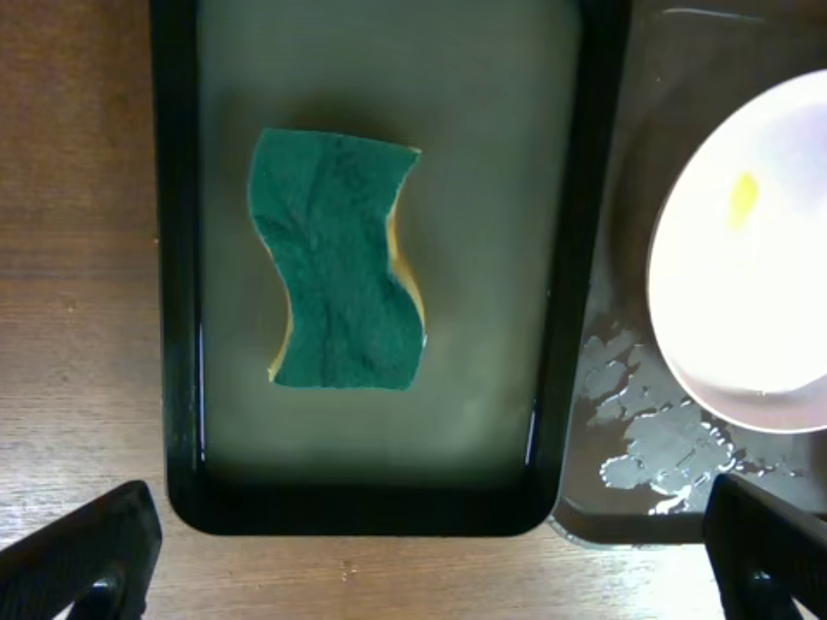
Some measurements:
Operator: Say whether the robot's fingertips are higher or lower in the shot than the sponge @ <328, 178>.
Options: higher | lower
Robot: lower
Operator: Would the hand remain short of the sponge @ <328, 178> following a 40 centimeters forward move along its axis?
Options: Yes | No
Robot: No
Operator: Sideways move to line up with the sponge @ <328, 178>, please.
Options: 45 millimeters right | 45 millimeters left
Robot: 45 millimeters left
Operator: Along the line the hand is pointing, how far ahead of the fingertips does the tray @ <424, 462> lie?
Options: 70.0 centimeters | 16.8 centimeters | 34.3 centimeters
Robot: 16.8 centimeters
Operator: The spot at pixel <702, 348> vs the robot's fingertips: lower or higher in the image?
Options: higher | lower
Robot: higher
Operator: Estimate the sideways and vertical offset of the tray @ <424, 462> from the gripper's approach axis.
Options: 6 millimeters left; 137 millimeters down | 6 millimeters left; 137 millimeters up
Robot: 6 millimeters left; 137 millimeters down
